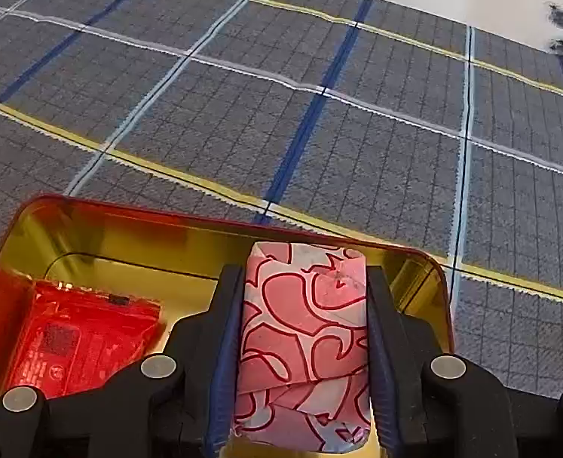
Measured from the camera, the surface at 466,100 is 324 millimetres away.
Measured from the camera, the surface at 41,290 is 190 millimetres away.
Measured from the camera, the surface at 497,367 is 204 millimetres away.
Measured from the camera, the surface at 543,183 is 280 millimetres away.
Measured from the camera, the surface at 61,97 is 285 millimetres away.
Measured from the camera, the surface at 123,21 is 346 millimetres away.
